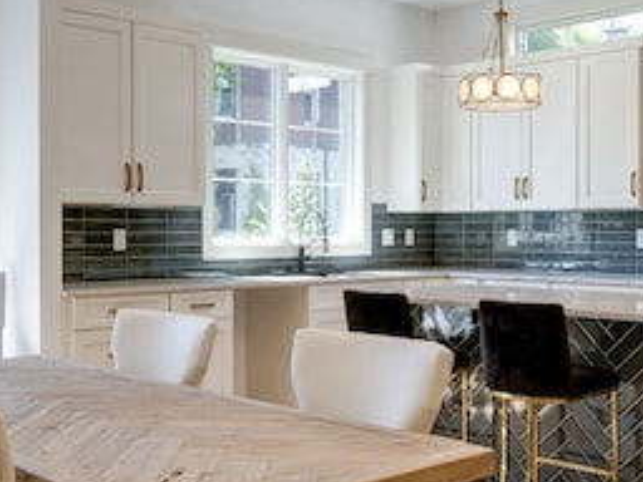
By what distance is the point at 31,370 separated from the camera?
2.63 m

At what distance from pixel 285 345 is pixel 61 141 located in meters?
1.82

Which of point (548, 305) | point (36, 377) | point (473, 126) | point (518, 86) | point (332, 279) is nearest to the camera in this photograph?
point (36, 377)

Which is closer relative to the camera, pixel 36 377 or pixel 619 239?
pixel 36 377

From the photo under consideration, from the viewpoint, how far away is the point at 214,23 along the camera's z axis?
5649 millimetres

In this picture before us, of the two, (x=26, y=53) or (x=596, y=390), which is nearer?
(x=596, y=390)

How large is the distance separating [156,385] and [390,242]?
4.51 metres

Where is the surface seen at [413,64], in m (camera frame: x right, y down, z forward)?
(0.69, -1.33, 6.78)

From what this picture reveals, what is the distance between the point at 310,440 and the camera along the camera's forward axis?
1808 millimetres

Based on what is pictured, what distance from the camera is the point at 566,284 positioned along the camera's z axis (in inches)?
224

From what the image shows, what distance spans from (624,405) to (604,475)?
0.28 m

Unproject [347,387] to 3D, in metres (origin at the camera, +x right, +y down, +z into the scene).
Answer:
(0.07, 0.37, 2.32)

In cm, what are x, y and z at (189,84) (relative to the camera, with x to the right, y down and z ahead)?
(-76, -90, 513)

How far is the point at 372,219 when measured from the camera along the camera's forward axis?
6.64 metres

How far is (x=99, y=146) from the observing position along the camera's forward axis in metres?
4.70

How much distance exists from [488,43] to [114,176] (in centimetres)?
307

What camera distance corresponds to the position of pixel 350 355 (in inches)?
91.7

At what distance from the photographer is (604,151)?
5766 mm

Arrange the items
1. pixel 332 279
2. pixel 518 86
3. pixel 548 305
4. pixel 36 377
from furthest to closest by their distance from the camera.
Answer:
pixel 332 279
pixel 518 86
pixel 548 305
pixel 36 377

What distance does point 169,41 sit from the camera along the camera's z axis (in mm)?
5021

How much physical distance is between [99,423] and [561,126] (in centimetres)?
464

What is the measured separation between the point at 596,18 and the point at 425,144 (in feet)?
4.73
